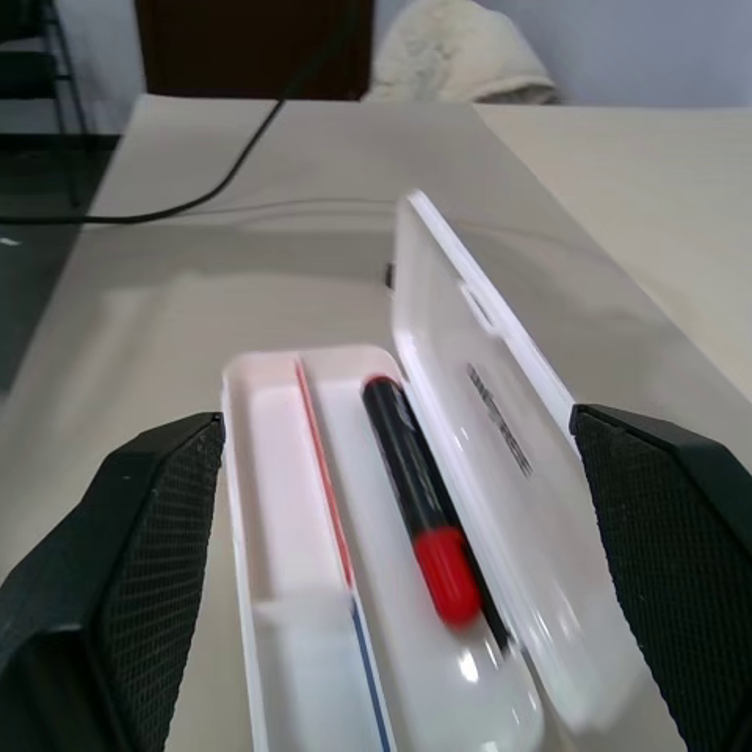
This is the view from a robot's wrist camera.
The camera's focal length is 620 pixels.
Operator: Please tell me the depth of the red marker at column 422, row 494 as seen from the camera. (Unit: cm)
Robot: 25cm
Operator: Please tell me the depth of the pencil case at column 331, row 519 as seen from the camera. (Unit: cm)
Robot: 26cm
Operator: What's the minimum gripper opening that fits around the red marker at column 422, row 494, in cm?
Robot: 2cm
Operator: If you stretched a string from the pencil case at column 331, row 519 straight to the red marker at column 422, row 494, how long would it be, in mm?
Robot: 40mm
